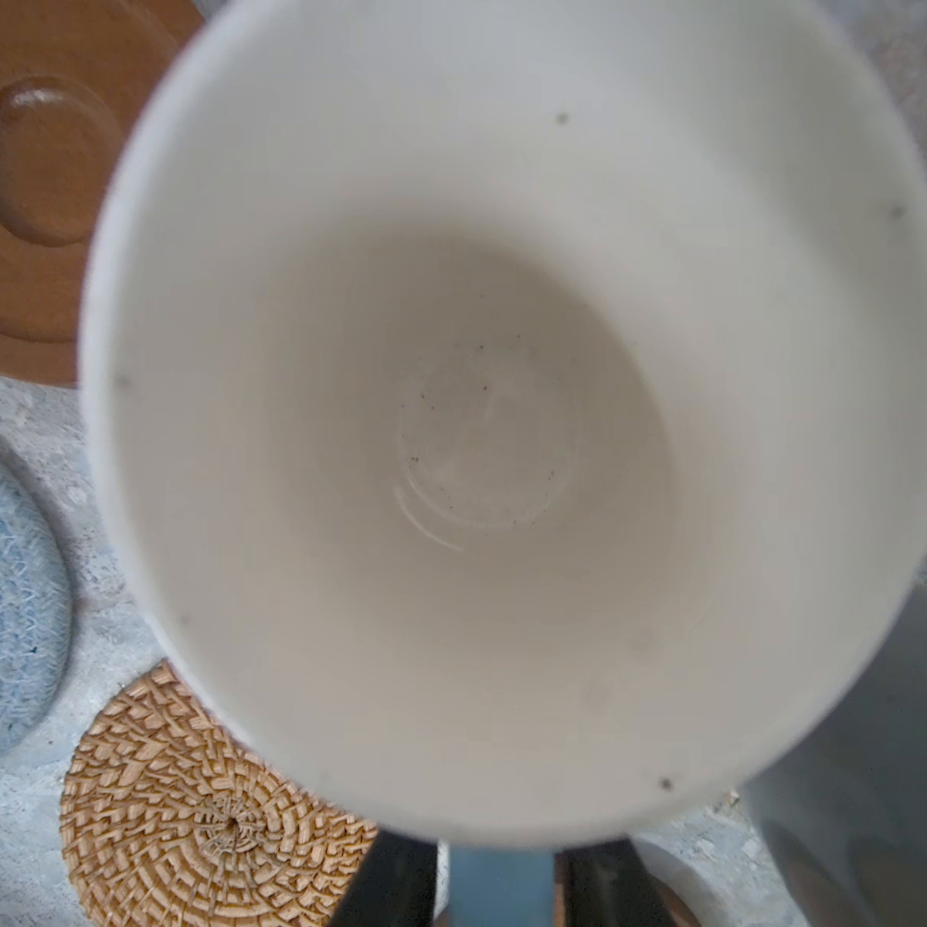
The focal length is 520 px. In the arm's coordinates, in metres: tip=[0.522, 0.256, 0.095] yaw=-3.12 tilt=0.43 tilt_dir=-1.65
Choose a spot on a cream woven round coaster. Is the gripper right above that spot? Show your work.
Cream woven round coaster: pixel (199, 841)
Where the gripper would land: (473, 662)
Offset right in the picture ≈ -0.086 m
Offset up in the picture ≈ -0.051 m
Picture right, in the arm's axes = (cos(yaw), sin(yaw)) = (cos(-3.12), sin(-3.12)) = (-1.000, -0.022)
Picture up, in the arm's axes = (-sin(yaw), cos(yaw)) = (0.022, -1.000)
Move = offset right × picture right + offset up × picture up = -0.086 × (-1.000, -0.022) + (-0.051) × (0.022, -1.000) = (0.085, 0.053) m
Target = tip + move = (0.522, 0.256) + (0.085, 0.053) = (0.607, 0.309) m
Distance to move = √(0.085² + 0.053²) = 0.100 m
Lined up (within 0.02 m)? 0.100 ≥ 0.02, so no
